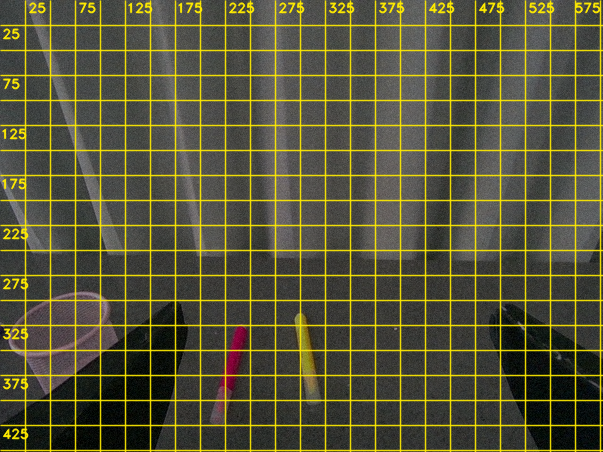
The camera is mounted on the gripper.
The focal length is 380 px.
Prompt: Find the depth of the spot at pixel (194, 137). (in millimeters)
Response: 553 millimetres

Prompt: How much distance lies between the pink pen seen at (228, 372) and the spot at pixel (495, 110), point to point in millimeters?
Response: 491 millimetres

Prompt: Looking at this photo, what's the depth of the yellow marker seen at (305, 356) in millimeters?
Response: 445 millimetres

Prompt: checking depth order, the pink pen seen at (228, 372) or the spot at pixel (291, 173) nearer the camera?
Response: The pink pen seen at (228, 372)

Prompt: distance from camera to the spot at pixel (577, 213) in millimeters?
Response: 590 millimetres

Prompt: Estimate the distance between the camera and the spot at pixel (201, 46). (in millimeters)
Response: 503 millimetres

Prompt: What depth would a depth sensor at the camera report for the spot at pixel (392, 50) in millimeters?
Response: 487 millimetres

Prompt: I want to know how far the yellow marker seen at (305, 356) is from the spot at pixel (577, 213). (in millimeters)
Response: 489 millimetres

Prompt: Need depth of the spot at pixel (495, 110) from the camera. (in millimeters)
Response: 518 millimetres

